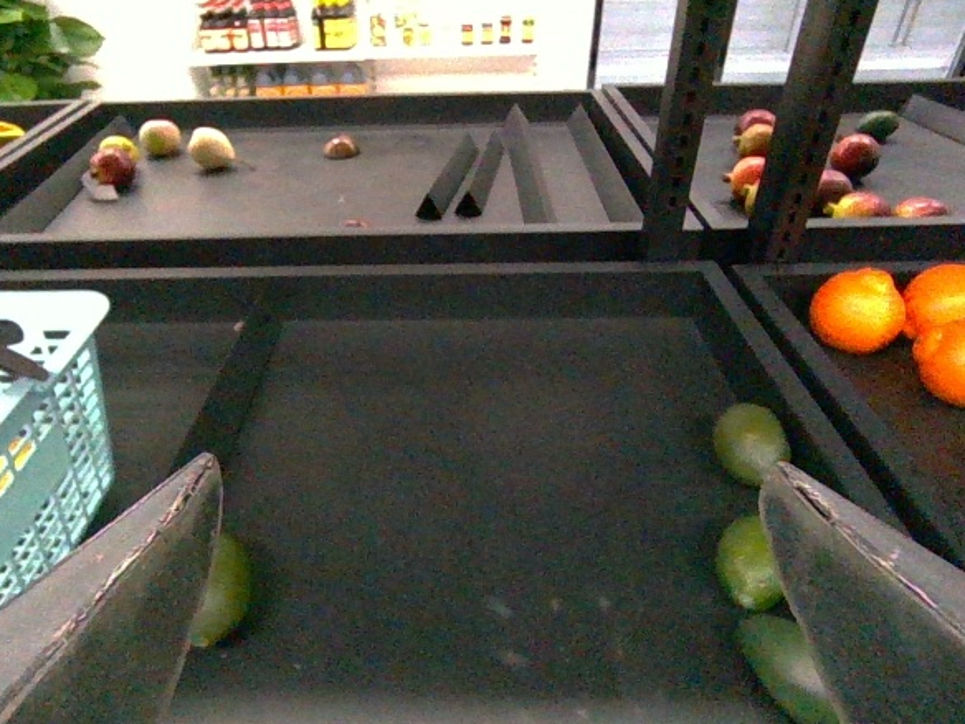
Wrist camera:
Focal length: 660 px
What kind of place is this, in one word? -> Store
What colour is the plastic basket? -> Light teal
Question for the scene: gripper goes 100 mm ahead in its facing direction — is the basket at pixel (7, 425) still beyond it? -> yes
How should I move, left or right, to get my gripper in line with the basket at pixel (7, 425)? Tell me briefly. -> Left!
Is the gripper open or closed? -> It's open
